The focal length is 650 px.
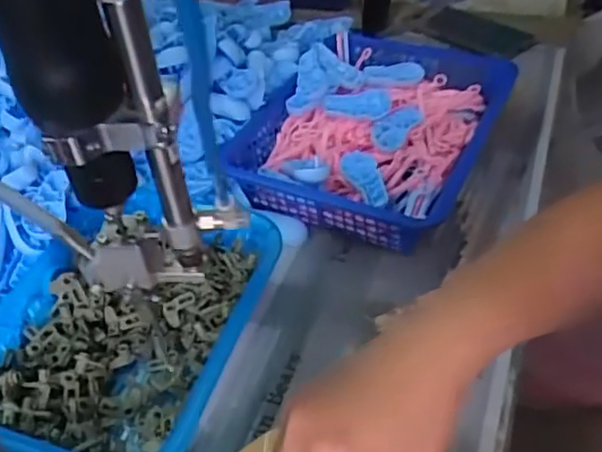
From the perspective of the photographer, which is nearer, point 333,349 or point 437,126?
point 333,349

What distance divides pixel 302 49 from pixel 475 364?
0.498 m

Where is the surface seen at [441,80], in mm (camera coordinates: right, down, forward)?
(154, -159, 748)

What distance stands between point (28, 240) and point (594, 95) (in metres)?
1.219

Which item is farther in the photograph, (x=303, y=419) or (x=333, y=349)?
(x=333, y=349)

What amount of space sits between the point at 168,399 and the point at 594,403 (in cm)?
104.2

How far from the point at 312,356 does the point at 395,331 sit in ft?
0.614

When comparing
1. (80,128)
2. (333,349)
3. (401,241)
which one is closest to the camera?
(80,128)

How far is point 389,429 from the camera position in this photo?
0.996 ft

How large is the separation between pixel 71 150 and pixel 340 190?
0.442 meters

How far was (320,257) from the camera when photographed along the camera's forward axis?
0.595 metres

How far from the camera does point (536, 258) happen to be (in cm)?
37.6

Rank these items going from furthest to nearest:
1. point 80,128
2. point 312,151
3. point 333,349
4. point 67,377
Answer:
point 312,151
point 333,349
point 67,377
point 80,128

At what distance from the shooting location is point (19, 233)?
51.2cm

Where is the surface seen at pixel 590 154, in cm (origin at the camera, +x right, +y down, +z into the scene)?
(47.8, -11.6, 114.1)

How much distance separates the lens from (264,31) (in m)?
0.876

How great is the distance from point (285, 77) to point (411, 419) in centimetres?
49.2

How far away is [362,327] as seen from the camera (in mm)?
530

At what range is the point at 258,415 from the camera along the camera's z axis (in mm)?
468

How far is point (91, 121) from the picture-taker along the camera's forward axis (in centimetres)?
22.8

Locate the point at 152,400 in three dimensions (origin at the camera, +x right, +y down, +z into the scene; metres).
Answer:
(-0.111, 0.130, 0.468)

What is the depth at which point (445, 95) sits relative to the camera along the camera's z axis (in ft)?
2.413
